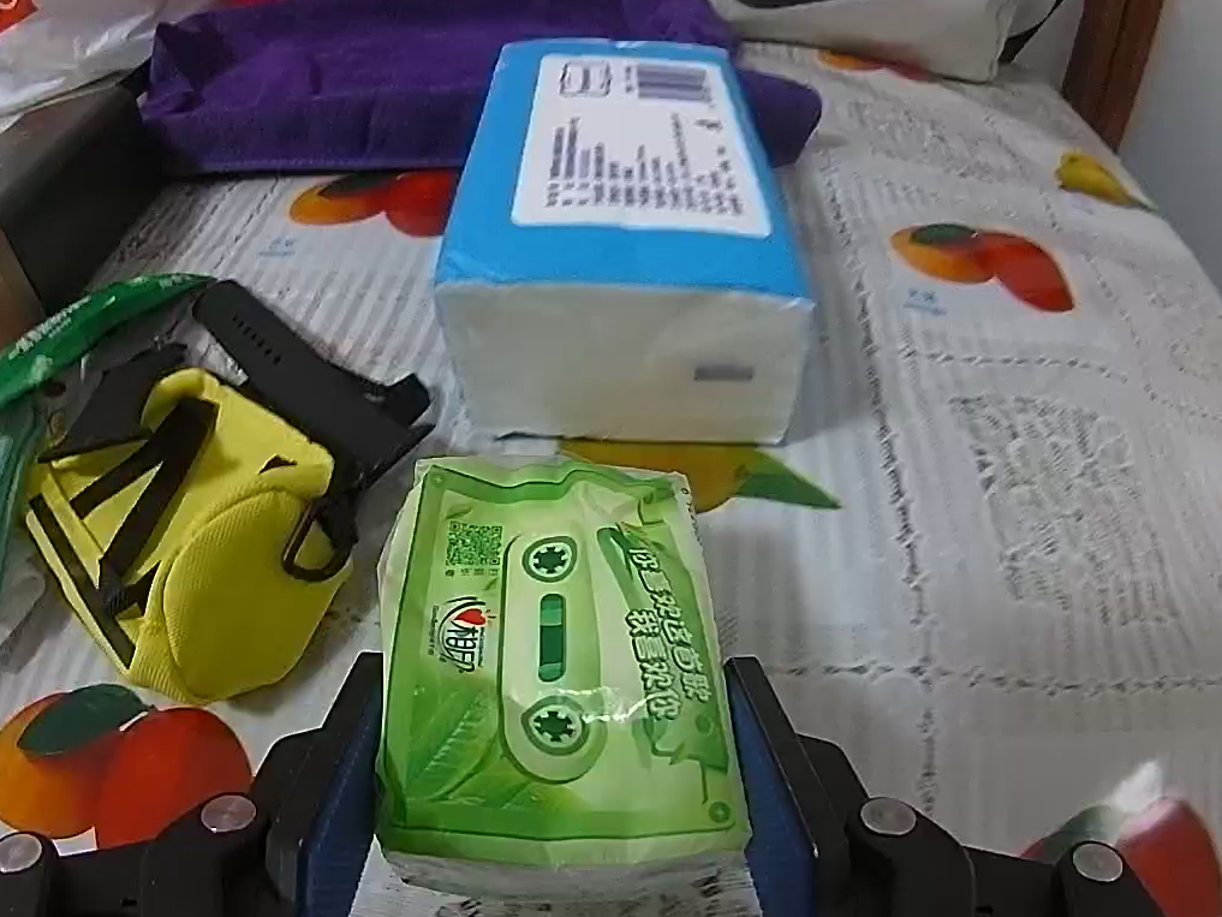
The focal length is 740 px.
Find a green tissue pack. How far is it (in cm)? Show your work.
Pixel: (561, 688)
Edge pixels: (387, 674), (723, 680)
Size in the image = √((723 − 387)² + (680 − 674)²) = 336 px
Physical size ≈ 5.0 cm
Distance from the camera = focal length × physical size / size in the image = 740 × 5.0 / 336 = 11.0 cm
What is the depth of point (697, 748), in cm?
9.7
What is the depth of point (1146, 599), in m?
0.163
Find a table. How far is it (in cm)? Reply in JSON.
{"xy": [1084, 339], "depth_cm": 23.0}
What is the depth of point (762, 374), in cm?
17.9
